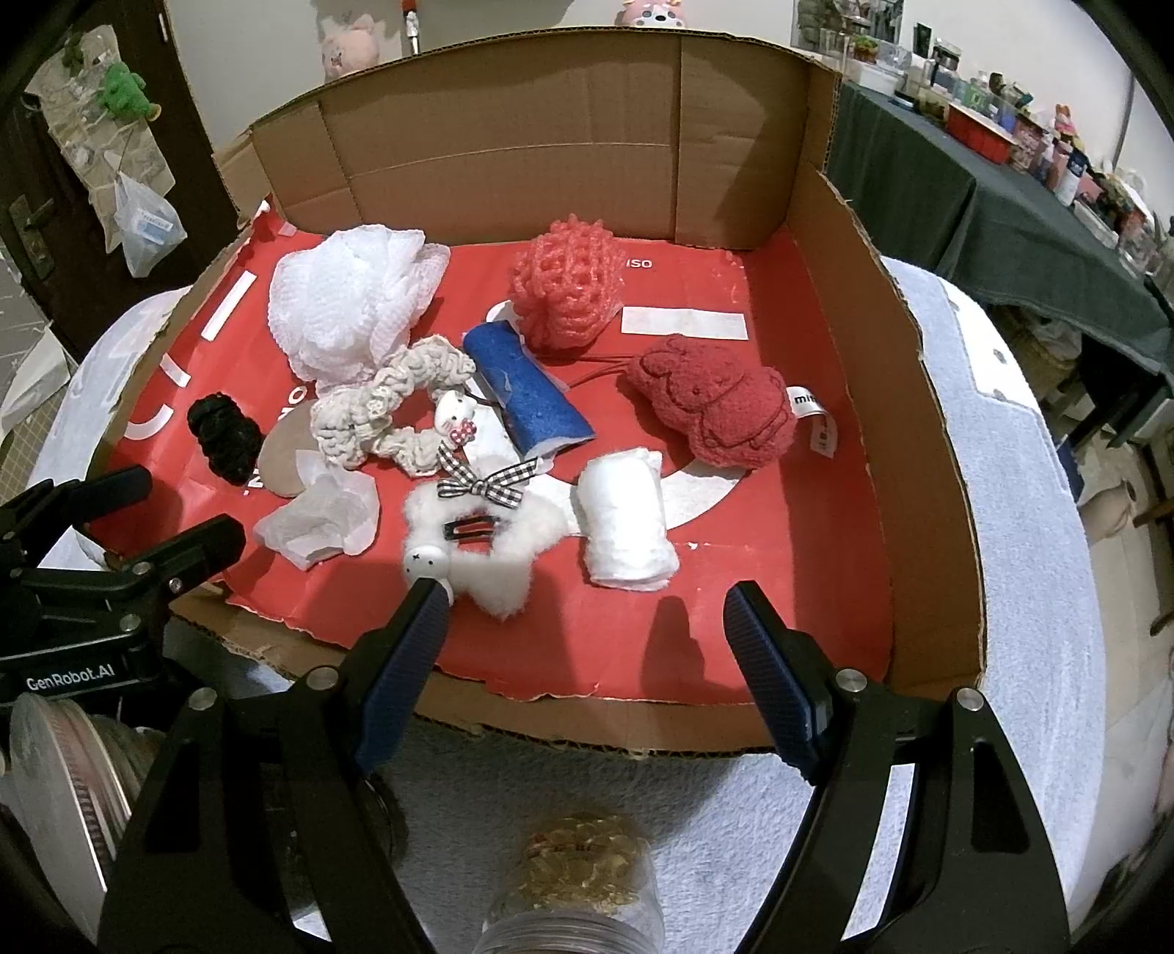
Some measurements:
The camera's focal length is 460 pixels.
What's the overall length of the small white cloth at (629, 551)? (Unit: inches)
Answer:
Looks like 1.9 inches.
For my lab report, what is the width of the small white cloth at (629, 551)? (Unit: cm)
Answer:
Around 2.7 centimeters, I'd say.
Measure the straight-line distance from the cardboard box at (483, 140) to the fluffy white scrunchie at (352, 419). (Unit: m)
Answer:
Approximately 0.181 meters.
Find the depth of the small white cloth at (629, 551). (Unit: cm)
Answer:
The small white cloth at (629, 551) sits about 14.2 centimeters away.
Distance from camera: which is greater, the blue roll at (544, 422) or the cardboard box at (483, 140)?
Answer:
The more distant is the cardboard box.
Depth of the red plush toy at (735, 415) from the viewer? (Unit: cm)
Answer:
Roughly 15.3 centimeters from the viewpoint.
